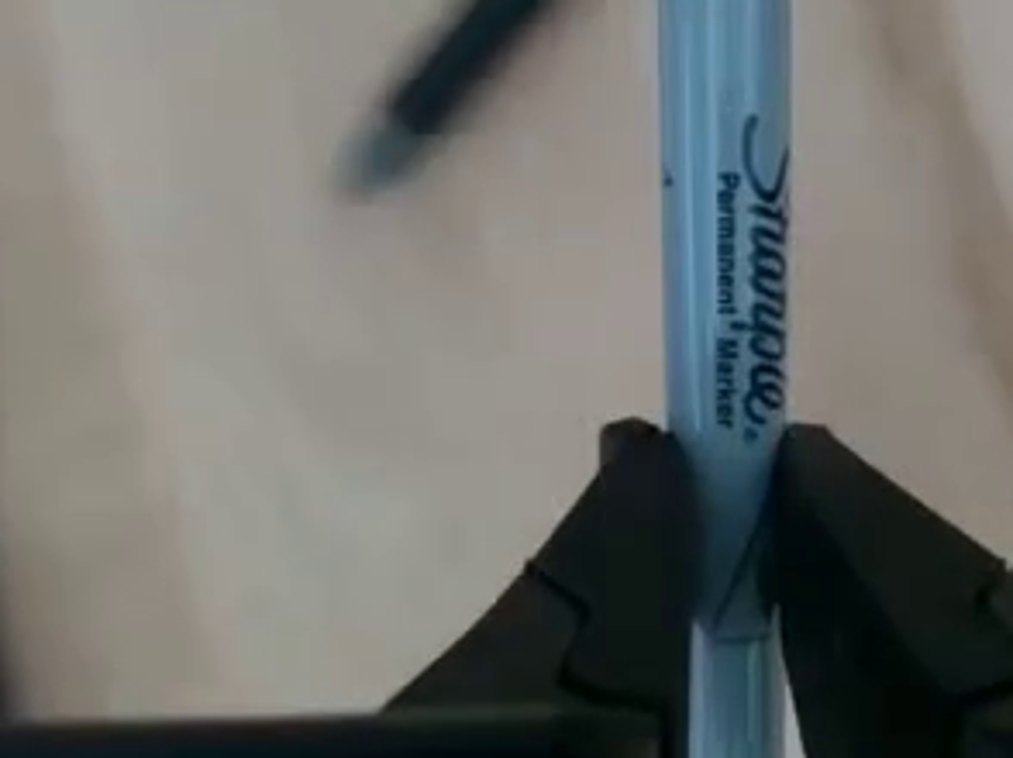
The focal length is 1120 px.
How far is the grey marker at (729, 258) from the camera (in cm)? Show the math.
Real size ≈ 1.0 cm
Opposite edges: (666, 258), (787, 258)
Size in the image = 787 - 666 = 121 px
Depth = focal length × real size / size in the image = 1120 × 1.0 / 121 = 9.3 cm
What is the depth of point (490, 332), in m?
0.185
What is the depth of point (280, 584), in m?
0.192
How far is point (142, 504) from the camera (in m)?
0.199
